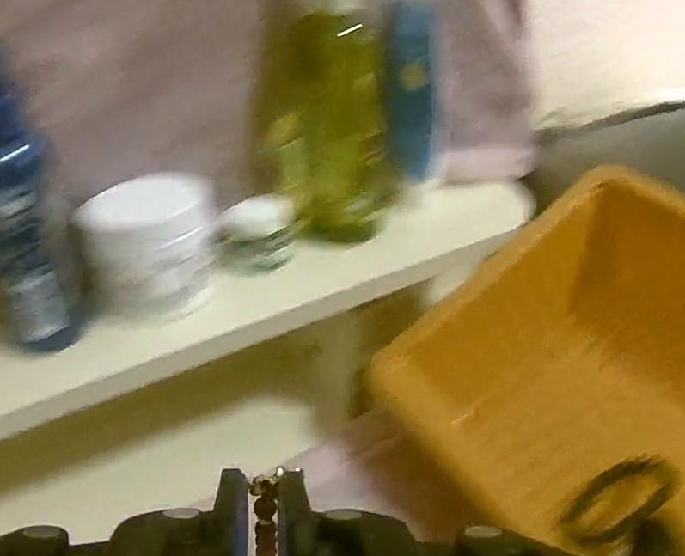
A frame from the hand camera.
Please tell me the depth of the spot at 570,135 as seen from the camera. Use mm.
484 mm
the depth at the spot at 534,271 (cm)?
38 cm
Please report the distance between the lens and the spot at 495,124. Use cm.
46 cm
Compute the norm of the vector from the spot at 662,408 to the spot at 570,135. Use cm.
24 cm
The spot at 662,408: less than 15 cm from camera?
no
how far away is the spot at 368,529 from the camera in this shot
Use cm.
10 cm
